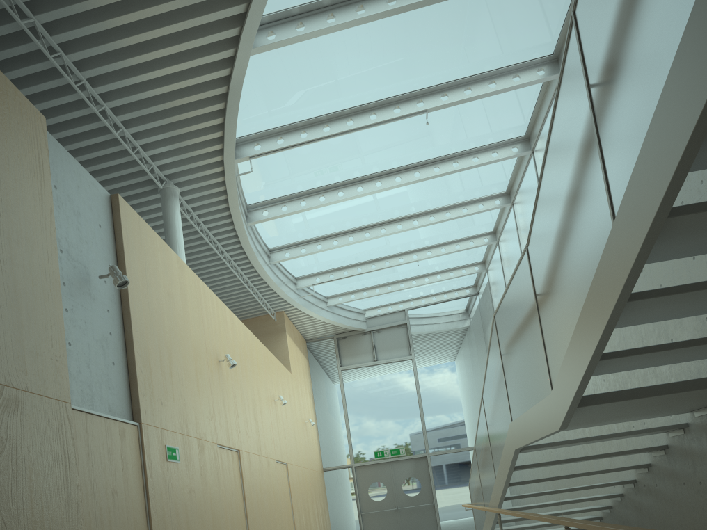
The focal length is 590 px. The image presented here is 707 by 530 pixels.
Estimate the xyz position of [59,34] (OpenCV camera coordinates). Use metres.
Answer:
(-2.38, -1.78, 5.54)

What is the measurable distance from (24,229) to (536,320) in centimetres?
334

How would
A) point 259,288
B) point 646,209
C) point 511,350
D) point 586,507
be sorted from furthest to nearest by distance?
1. point 259,288
2. point 586,507
3. point 511,350
4. point 646,209

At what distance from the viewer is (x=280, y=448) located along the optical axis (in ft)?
32.9

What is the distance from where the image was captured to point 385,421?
594 inches

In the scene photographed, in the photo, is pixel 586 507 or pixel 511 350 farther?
pixel 586 507

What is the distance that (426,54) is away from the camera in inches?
301

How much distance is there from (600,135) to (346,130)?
567 centimetres

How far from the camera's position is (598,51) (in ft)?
8.97

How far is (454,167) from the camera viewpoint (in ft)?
32.2

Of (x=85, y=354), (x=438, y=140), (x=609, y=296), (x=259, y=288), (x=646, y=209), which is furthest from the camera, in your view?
(x=259, y=288)

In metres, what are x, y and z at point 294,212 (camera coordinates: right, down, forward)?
(-0.91, -0.76, 9.80)

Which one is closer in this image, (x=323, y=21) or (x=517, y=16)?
(x=323, y=21)

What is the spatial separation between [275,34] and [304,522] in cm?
822

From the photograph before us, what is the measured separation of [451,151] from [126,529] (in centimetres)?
735

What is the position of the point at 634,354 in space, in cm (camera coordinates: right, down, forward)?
(147, 45, 309)

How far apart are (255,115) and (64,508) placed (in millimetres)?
5510

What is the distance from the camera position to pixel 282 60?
7.19m

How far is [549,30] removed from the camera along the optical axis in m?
7.78

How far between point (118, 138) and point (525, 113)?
5.50 metres

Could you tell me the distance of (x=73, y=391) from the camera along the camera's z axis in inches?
160

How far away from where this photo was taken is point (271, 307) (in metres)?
12.9
